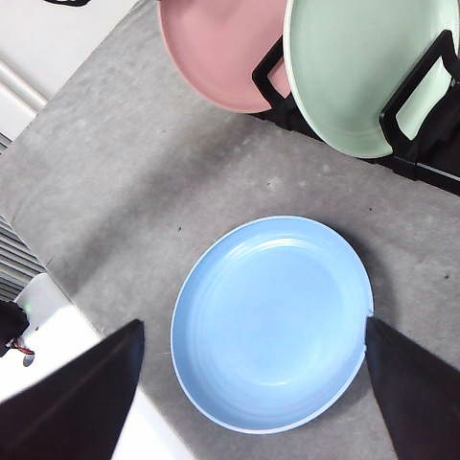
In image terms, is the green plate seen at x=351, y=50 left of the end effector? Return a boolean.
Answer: False
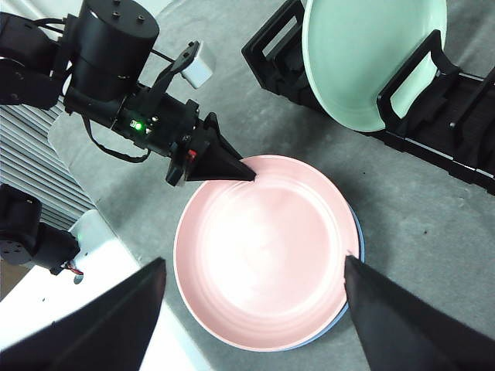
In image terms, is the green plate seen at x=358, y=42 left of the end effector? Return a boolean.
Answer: False
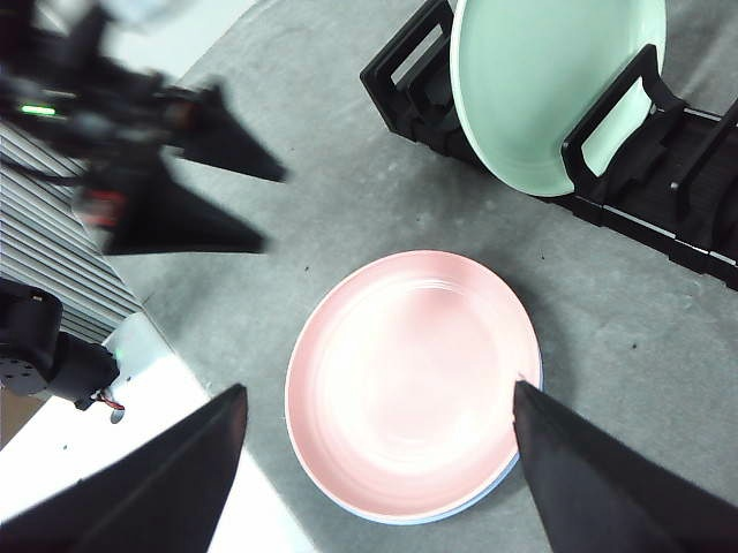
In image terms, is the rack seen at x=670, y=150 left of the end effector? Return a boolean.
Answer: False
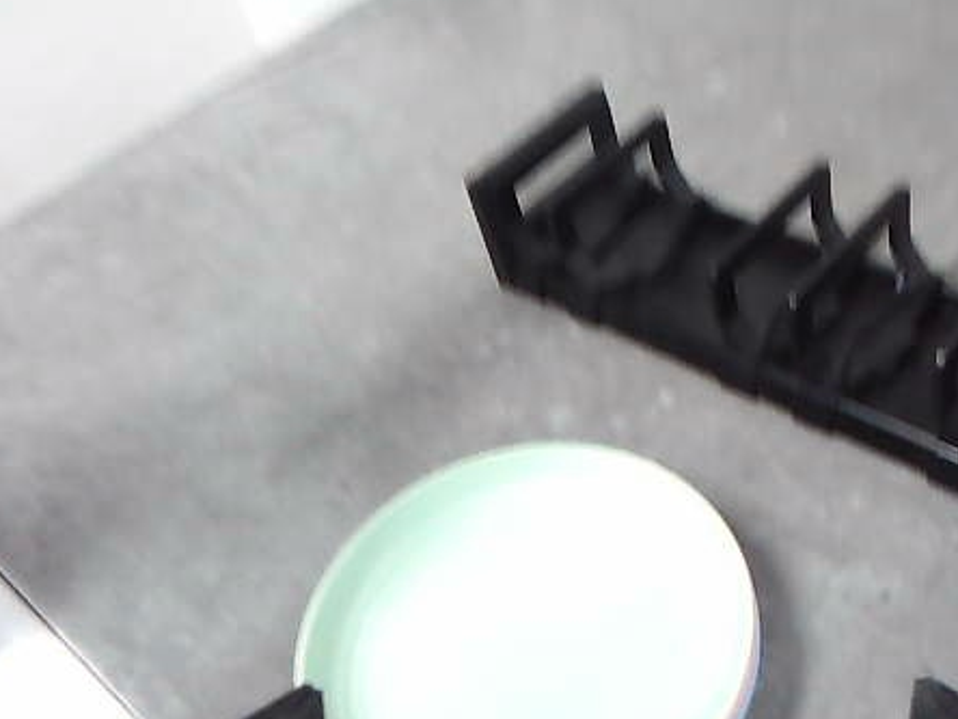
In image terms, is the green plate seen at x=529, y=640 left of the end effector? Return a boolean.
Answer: True
